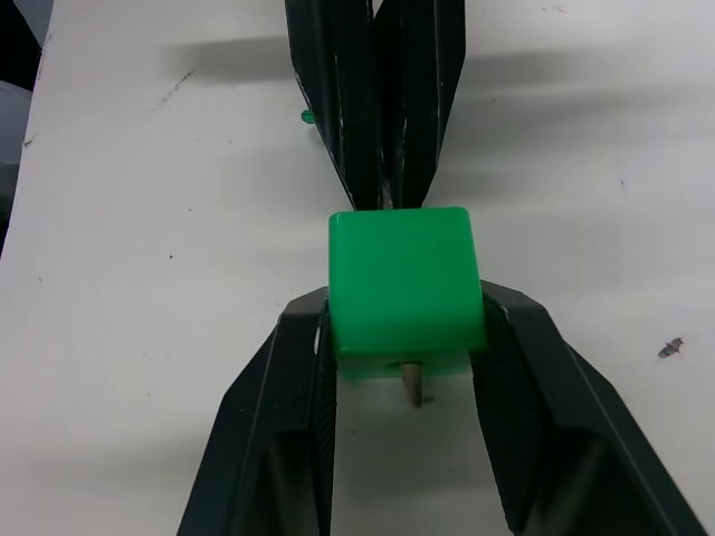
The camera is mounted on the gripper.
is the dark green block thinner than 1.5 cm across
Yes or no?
No
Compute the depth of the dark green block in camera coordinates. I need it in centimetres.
8.0 cm
